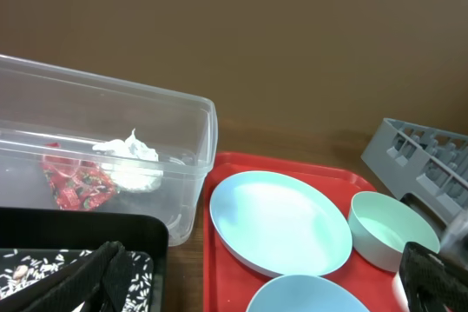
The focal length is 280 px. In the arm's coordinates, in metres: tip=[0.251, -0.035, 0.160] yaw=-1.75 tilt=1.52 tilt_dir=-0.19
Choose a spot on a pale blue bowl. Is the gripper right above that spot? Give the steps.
Pale blue bowl: pixel (295, 294)
Spot straight below the gripper: below the picture
Gap right in the picture ≈ 0.069 m
Gap up in the picture ≈ 0.094 m
Picture right, in the arm's axes = (cos(yaw), sin(yaw)) = (cos(-1.75), sin(-1.75)) = (-0.178, -0.984)
Picture up, in the arm's axes = (-sin(yaw), cos(yaw)) = (0.984, -0.178)
Move = gap right × picture right + gap up × picture up = 0.069 × (-0.178, -0.984) + 0.094 × (0.984, -0.178) = (0.080, -0.085) m
New position = tip + move = (0.251, -0.035) + (0.080, -0.085) = (0.331, -0.120) m
Distance to move = √(0.080² + (-0.085)²) = 0.117 m
Lined up (within 0.02 m)? 0.117 ≥ 0.02, so no
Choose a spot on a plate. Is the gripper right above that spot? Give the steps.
Plate: pixel (281, 226)
Spot straight below the gripper: below the picture
Gap right in the picture ≈ 0.071 m
Gap up in the picture ≈ 0.211 m
Picture right, in the arm's axes = (cos(yaw), sin(yaw)) = (cos(-1.75), sin(-1.75)) = (-0.178, -0.984)
Picture up, in the arm's axes = (-sin(yaw), cos(yaw)) = (0.984, -0.178)
Move = gap right × picture right + gap up × picture up = 0.071 × (-0.178, -0.984) + 0.211 × (0.984, -0.178) = (0.195, -0.107) m
New position = tip + move = (0.251, -0.035) + (0.195, -0.107) = (0.446, -0.142) m
Distance to move = √(0.195² + (-0.107)²) = 0.222 m
Lined up (within 0.02 m)? 0.222 ≥ 0.02, so no
